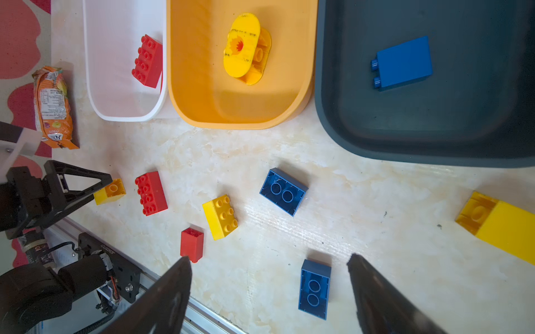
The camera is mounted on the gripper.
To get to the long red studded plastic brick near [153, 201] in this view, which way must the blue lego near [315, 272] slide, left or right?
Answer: Left
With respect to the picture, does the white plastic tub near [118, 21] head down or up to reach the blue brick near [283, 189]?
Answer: Down
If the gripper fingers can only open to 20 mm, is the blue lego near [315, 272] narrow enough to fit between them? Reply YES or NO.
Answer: NO
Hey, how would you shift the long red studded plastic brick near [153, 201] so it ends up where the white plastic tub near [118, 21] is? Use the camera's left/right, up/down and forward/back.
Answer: 49 mm to the left, 269 mm up, 13 mm back
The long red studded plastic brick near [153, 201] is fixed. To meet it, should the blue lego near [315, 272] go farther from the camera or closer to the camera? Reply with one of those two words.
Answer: Farther
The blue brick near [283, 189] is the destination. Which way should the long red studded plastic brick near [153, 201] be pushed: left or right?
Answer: Right
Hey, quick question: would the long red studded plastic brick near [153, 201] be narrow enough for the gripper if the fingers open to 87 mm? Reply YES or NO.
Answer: YES
